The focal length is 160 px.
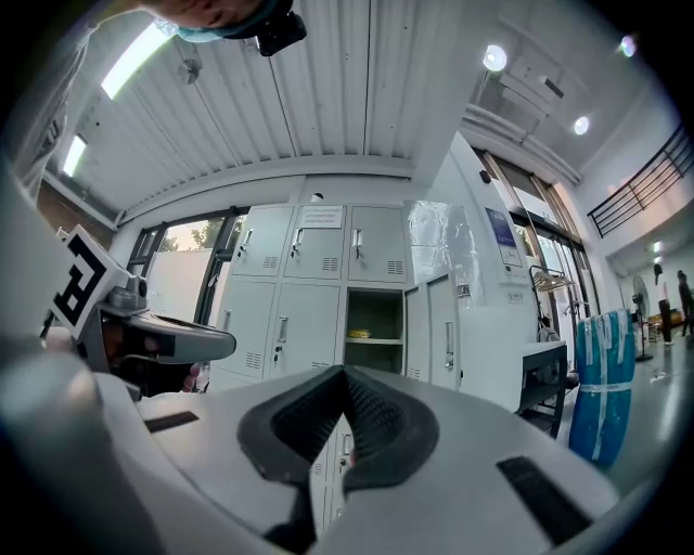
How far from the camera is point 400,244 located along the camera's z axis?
745 millimetres

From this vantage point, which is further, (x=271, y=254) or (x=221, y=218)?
(x=221, y=218)

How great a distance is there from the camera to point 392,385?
0.246ft

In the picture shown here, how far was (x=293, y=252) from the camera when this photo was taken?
2.412ft

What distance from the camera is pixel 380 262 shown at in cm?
71.6

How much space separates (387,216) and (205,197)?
7.413 feet

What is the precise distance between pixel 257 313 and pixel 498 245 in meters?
2.018

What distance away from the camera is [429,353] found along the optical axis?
0.469m

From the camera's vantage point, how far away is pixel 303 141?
1303 mm

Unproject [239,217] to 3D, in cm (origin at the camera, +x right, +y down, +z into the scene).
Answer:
(-128.6, -76.2, 167.2)

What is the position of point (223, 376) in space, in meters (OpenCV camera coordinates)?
(-0.546, 0.423, 0.563)

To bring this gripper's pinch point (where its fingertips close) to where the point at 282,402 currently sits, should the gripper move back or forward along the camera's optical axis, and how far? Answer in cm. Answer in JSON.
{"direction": "back", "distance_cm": 5.1}

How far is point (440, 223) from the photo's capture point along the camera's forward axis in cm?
84.7

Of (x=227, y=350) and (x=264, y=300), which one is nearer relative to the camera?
(x=227, y=350)

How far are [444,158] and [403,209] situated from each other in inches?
38.89

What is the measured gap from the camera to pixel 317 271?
708 millimetres

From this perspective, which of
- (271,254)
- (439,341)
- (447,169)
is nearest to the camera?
(439,341)

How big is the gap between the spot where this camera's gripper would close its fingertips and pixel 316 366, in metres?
0.565

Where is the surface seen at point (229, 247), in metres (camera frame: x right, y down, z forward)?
(-1.290, -0.368, 1.551)

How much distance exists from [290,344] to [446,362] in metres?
0.556

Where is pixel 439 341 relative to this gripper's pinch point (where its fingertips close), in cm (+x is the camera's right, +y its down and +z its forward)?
(29.4, 13.6, 34.6)

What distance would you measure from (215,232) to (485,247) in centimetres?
292.6

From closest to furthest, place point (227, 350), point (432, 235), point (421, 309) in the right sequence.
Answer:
point (227, 350), point (421, 309), point (432, 235)

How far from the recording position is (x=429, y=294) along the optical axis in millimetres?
530

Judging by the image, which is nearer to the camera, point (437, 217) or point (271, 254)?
point (271, 254)

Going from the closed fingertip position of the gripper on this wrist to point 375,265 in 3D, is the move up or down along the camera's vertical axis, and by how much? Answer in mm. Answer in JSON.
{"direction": "up", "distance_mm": 125}

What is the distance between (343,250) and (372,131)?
138.2 centimetres
